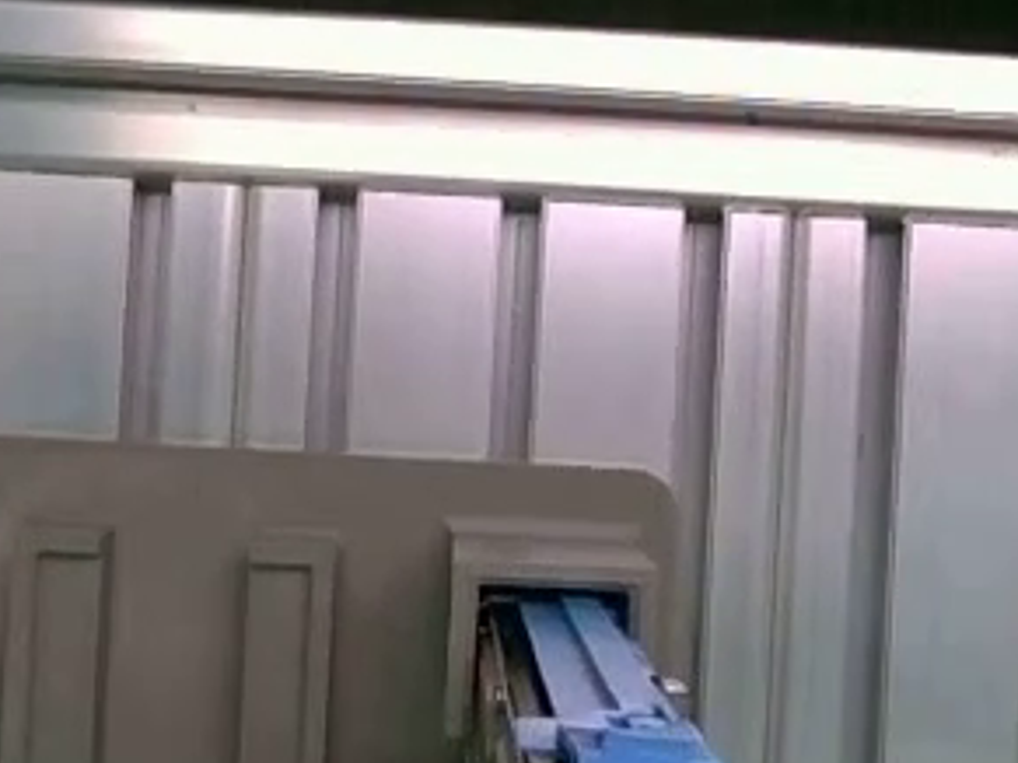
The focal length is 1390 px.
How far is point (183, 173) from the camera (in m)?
0.298
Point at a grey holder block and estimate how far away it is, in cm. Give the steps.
Location: (292, 568)
Edges: (243, 681), (327, 685)
Size in pixels = √((327 - 243)² + (685 - 681)²) = 84 px
Physical size ≈ 1.7 cm
Depth = focal length × physical size / size in pixels = 1390 × 1.7 / 84 = 28.1 cm
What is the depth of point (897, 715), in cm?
30.1
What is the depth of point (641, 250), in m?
0.300
